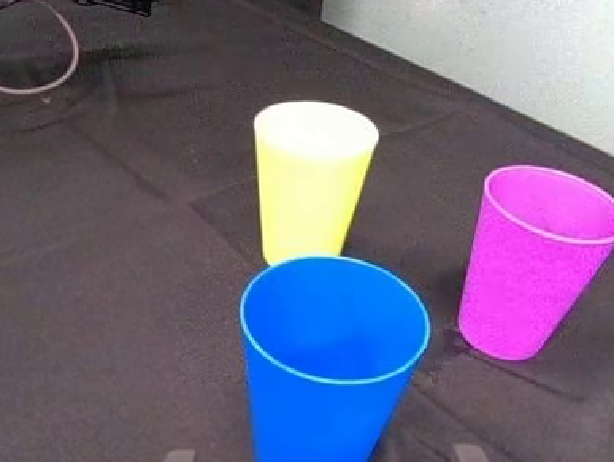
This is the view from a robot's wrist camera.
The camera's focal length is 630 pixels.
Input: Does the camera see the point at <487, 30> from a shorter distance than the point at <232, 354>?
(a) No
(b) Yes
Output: a
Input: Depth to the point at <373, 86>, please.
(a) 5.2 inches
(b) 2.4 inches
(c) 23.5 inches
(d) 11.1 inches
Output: c
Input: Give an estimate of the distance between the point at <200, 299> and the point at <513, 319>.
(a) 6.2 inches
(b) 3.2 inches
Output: a
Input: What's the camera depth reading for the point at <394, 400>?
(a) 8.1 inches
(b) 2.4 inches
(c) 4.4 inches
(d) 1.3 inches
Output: a
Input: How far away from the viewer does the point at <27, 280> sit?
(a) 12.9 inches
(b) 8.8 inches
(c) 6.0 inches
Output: a
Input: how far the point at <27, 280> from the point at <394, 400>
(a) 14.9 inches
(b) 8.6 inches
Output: b
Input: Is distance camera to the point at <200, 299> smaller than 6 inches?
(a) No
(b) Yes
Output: a
